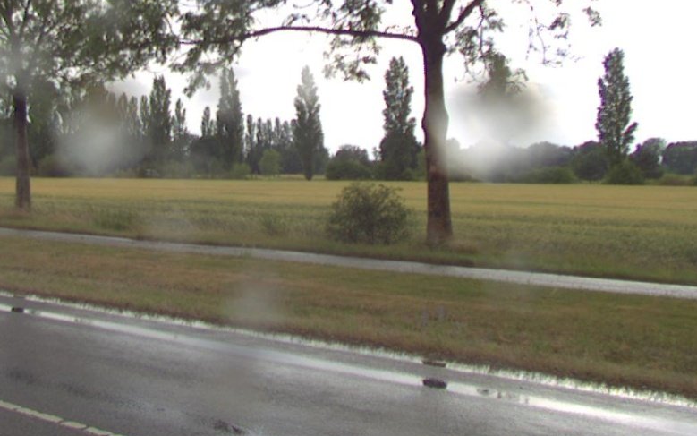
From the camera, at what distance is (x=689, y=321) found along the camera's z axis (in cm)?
1034

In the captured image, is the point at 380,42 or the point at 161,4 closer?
the point at 161,4

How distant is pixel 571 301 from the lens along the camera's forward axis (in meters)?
11.5

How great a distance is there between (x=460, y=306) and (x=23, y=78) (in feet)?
60.1

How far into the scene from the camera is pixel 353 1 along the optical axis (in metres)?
21.1

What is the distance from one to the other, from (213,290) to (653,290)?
20.2ft

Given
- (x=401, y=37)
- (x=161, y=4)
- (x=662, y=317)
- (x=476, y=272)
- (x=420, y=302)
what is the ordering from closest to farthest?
(x=662, y=317)
(x=420, y=302)
(x=476, y=272)
(x=401, y=37)
(x=161, y=4)

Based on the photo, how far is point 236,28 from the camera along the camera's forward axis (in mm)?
19742

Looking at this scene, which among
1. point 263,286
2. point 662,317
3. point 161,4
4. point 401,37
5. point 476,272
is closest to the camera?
point 662,317

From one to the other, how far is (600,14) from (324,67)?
6401mm

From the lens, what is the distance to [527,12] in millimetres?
20419

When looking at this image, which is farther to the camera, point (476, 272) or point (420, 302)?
point (476, 272)

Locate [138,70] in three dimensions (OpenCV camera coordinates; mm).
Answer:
(-4449, -3047, 18459)

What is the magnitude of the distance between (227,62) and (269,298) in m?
10.3

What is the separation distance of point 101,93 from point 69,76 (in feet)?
5.15

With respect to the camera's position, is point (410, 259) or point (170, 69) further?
point (170, 69)

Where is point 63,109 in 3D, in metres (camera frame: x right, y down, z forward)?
(-8.78, -3.23, 26.52)

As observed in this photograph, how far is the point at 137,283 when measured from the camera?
12598 millimetres

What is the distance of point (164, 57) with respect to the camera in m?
20.8

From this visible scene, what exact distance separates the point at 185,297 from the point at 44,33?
48.5 feet

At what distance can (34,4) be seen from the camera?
2444 cm

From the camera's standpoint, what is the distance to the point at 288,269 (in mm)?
14292

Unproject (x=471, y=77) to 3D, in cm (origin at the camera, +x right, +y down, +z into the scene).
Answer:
(278, -318, 2137)
